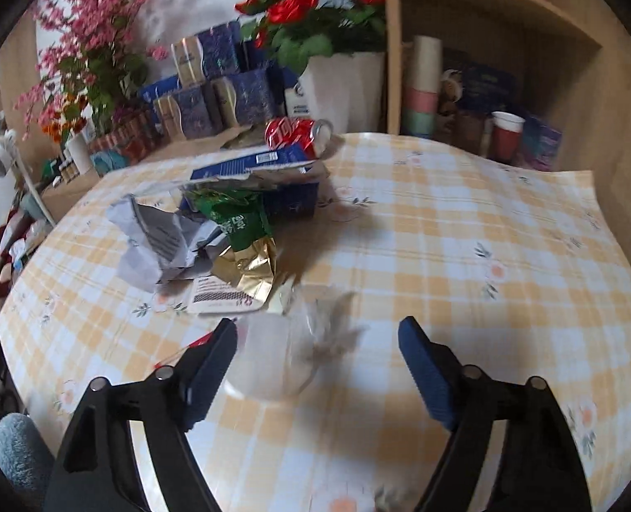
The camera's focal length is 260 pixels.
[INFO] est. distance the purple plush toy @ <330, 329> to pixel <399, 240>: not visible
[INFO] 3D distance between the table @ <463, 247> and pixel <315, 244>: 15.1cm
